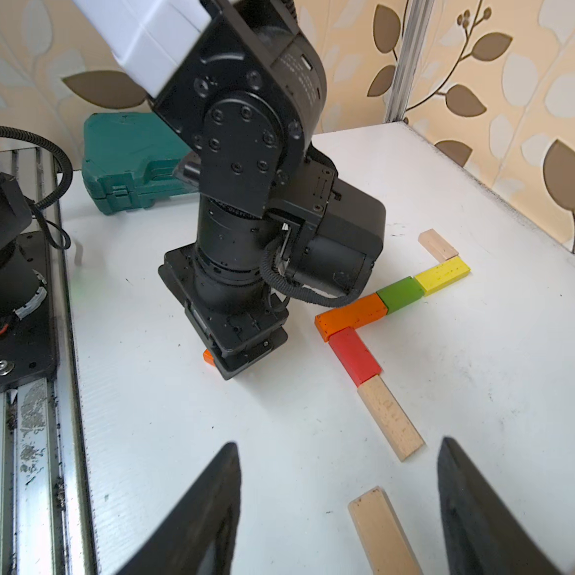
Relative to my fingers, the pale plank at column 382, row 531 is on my right.
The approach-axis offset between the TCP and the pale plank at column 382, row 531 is 9.1 cm.
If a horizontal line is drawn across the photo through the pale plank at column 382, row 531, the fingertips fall above it.
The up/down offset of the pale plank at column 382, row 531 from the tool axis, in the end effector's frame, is 20.7 cm down.
